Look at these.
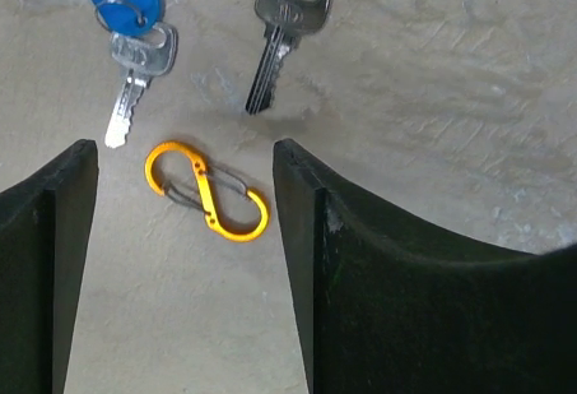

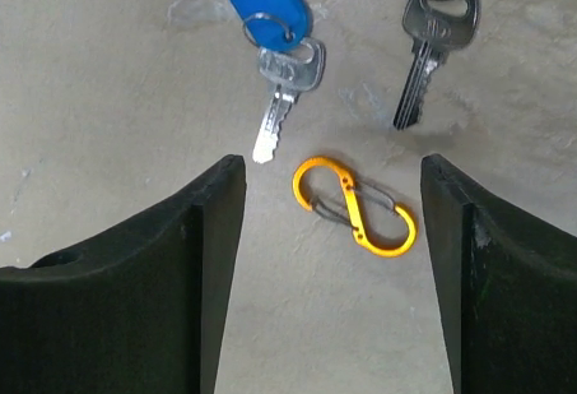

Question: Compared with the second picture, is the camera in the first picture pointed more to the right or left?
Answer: right

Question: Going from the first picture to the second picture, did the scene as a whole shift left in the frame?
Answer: no

